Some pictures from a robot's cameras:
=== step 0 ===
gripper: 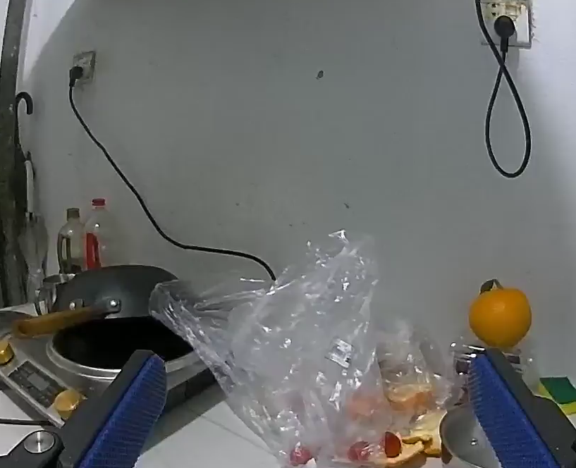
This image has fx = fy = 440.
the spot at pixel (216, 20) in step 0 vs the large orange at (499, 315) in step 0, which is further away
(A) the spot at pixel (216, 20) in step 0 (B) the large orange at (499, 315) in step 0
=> A
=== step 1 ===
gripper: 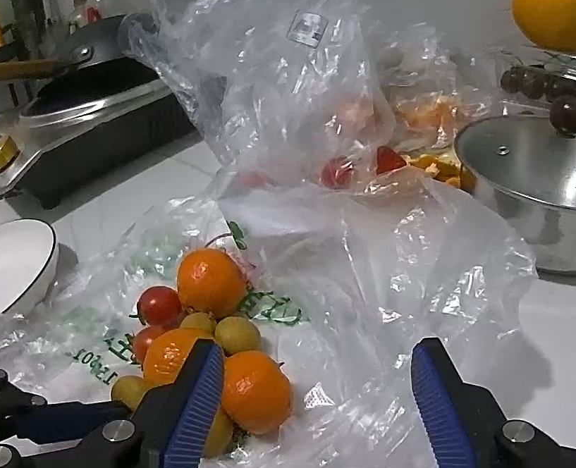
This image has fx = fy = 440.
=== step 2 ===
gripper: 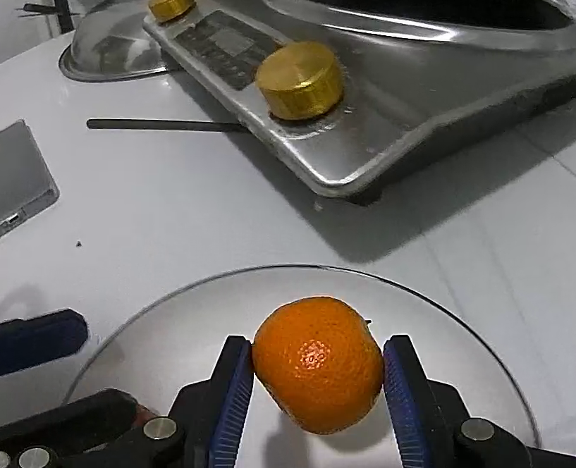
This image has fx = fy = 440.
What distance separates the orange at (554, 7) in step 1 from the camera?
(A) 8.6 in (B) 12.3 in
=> B
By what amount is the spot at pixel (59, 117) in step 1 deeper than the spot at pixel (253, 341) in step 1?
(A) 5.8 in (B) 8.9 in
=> B
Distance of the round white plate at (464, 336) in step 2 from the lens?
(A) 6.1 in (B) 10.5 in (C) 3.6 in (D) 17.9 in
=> A
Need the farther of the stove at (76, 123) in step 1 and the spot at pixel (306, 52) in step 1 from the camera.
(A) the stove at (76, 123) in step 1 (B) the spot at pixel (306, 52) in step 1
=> A
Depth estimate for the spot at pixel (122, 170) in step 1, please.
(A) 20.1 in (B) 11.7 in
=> A
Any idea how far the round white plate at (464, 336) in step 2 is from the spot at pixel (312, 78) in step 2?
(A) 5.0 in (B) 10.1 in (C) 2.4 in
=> A
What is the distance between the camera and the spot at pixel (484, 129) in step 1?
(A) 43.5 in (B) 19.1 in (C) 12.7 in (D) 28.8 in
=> C
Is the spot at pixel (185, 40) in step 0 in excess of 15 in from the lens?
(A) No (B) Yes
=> B
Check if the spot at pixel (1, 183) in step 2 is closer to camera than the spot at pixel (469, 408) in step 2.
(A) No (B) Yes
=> A
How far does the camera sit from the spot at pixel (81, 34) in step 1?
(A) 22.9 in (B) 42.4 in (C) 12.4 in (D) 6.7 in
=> A
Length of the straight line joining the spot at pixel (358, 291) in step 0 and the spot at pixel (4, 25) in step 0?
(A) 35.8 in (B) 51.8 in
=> B
